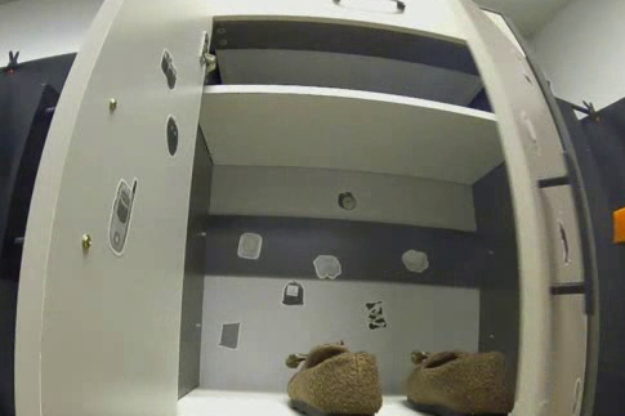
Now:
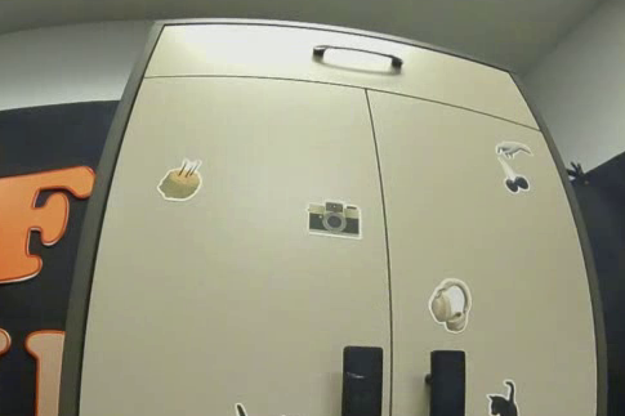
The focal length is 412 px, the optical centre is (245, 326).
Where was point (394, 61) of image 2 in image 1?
[399, 4]
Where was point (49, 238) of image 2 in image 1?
hidden
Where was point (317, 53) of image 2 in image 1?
out of view
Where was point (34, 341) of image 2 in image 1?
hidden
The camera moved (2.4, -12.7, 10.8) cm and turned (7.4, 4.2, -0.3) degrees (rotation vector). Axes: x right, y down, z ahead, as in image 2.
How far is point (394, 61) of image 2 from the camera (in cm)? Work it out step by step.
Match in image 1: (399, 4)
Lens distortion: too large to triangulate
Depth ≈ 41.9 cm
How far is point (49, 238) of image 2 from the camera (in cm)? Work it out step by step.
Match in image 1: hidden, so can't triangulate
Depth ≈ 90.3 cm
